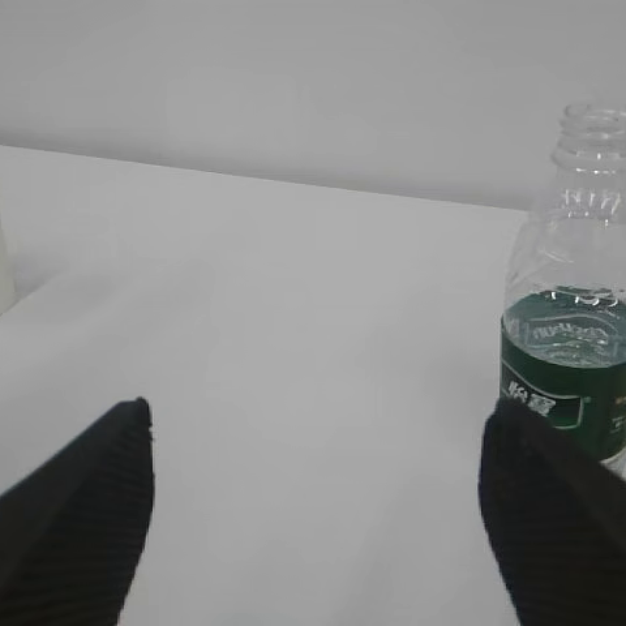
[request] how far the green label from gripper fingers
In metres, please.
[reply] 0.173 m
[request] In this image, is the bottle less than 0.067 m from the tips of the fingers? True or false?
[reply] false
